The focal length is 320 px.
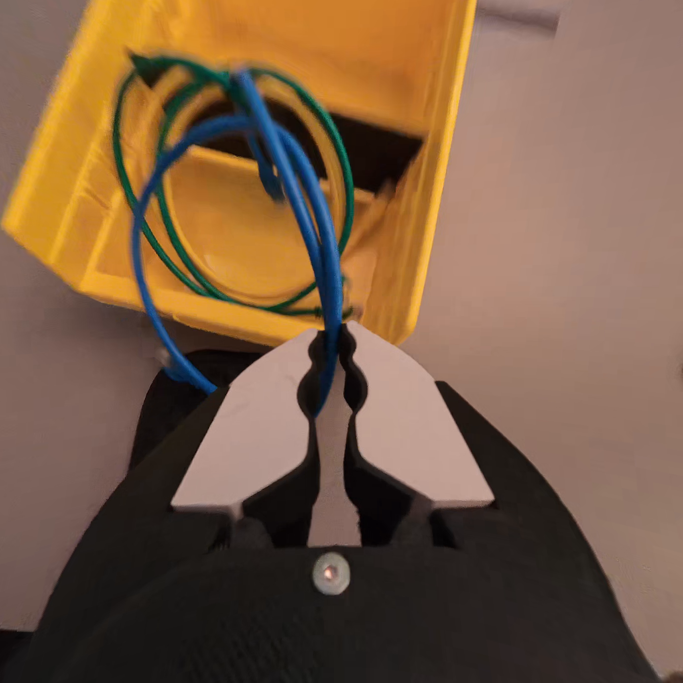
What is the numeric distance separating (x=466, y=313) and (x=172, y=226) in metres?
0.25

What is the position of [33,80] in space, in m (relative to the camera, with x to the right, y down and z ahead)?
(-0.267, -0.225, 0.280)

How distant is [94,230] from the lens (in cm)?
20.7

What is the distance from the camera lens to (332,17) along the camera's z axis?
28.3 cm

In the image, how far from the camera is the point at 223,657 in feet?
0.13

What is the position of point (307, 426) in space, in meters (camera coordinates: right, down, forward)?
(-0.009, 0.022, 0.081)

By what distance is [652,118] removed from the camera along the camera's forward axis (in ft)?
1.17

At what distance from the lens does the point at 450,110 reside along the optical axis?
19.6cm

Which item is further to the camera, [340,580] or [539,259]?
[539,259]

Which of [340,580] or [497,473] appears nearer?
[340,580]

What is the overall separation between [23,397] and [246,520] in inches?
11.27

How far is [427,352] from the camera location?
0.28m

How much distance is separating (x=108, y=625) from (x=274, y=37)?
0.42m

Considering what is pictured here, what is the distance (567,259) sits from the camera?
31.0 centimetres

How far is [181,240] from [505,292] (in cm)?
27.6

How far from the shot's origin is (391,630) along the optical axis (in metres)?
0.04

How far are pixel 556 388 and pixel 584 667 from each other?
0.29m

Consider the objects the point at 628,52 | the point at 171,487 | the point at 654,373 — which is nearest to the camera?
the point at 171,487

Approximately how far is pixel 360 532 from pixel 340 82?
0.40 m

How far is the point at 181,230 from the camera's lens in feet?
0.84

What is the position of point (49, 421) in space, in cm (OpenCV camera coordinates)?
(-22.1, 6.0, 23.8)

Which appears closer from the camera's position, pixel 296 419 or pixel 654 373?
pixel 296 419

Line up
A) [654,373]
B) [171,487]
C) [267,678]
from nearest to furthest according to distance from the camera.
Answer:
[267,678], [171,487], [654,373]
